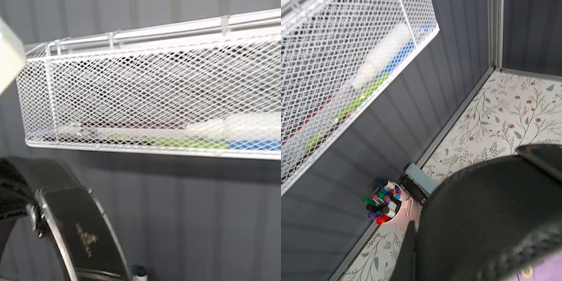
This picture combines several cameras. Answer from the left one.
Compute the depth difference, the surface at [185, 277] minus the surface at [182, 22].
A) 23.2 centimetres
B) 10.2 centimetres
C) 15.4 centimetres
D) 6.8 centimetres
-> B
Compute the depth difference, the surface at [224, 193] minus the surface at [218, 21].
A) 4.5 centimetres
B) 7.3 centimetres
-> B
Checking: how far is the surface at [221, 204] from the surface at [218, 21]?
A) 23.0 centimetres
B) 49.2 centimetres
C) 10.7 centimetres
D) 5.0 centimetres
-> A
